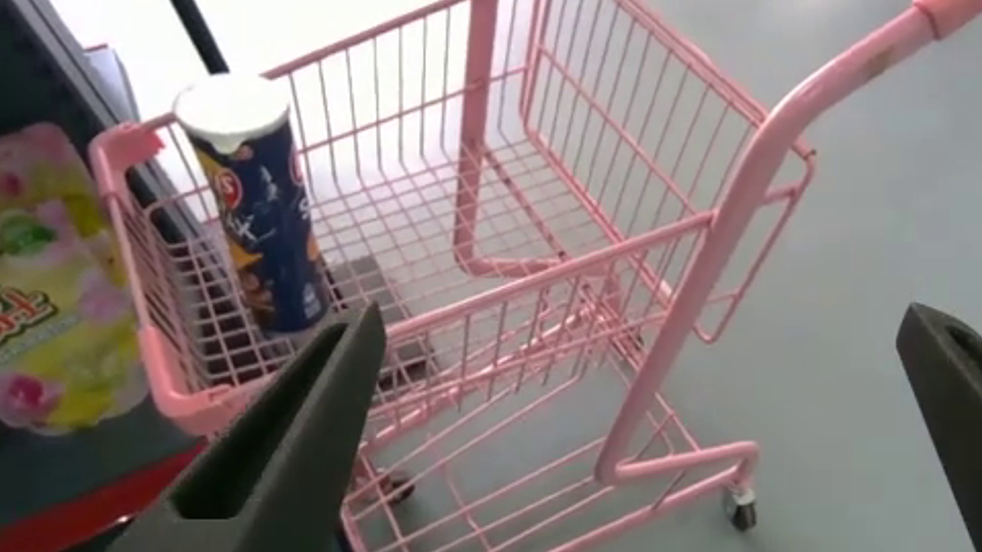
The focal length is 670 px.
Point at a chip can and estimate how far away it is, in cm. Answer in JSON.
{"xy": [262, 205], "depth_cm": 46.7}
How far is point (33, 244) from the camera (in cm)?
53.1
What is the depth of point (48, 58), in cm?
56.3
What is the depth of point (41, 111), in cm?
59.4
